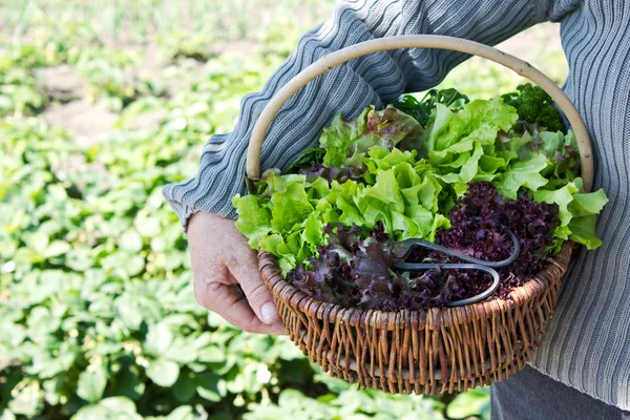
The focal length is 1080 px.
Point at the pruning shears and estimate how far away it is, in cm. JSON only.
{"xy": [470, 264], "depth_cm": 110.5}
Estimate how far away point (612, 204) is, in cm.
117.1
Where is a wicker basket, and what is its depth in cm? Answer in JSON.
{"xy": [429, 332], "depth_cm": 108.2}
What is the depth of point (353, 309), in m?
1.092
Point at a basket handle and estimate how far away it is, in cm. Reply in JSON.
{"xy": [417, 44], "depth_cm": 112.4}
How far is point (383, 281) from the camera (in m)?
1.091
